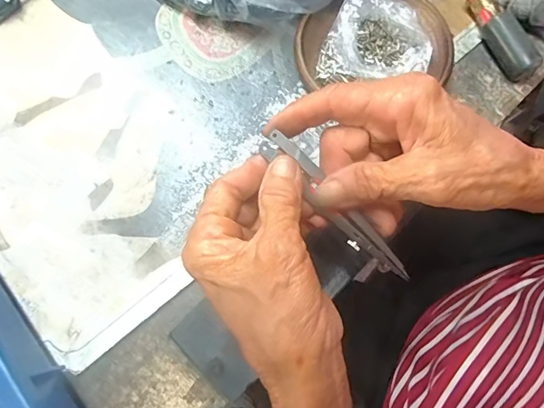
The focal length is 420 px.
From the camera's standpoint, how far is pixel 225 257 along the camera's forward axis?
0.189 meters

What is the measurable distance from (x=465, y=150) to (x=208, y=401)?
21.5 cm

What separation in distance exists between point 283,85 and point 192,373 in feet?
0.708

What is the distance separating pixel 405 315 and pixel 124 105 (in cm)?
31.7

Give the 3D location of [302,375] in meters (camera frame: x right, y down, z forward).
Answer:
(0.012, 0.070, 0.172)

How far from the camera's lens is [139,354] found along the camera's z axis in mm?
278

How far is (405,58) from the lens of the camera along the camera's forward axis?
0.309m

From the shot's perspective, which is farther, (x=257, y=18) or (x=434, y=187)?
(x=257, y=18)

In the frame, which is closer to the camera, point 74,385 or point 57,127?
point 74,385

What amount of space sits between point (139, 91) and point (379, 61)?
18.5 centimetres

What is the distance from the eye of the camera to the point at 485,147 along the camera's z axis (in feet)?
0.634

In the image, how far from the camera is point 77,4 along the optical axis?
0.336 meters

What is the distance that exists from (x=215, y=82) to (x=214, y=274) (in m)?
0.187

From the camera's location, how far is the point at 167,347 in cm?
27.9

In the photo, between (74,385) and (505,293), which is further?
(505,293)

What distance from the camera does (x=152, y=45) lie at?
32.9cm

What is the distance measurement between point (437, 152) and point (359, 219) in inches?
2.12

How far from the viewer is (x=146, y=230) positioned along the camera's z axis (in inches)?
11.65

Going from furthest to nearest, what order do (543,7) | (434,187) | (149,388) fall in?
(543,7) → (149,388) → (434,187)

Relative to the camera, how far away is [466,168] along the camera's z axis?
189mm

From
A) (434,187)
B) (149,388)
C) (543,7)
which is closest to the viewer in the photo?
(434,187)

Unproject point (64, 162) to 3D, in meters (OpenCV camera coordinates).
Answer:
(-0.152, -0.031, 0.306)

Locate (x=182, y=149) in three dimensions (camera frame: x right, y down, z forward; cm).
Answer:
(-6.7, -4.1, 31.0)
